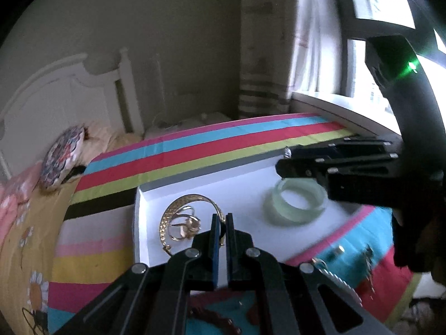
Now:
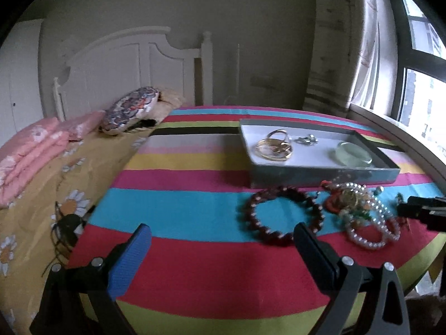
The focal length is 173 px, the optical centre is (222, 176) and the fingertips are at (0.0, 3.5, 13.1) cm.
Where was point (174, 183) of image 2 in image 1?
[86, 304]
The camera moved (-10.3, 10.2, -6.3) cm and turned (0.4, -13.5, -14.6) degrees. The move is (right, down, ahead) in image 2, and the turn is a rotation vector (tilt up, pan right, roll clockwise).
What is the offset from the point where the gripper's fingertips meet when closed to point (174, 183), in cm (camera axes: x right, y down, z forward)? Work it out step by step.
Match in image 1: (86, 304)
Lens distortion: too large to triangulate
Depth by eye ≈ 21.1 cm
Right of the camera ≈ -6.0 cm
Down from the camera ≈ 0.9 cm
Offset = (right, down, depth) - fingertips = (-6.0, 0.9, 21.1) - (0.0, 3.5, 13.1) = (-6.0, -2.6, 8.0) cm
If I closed now, would that point be between the fingertips? no
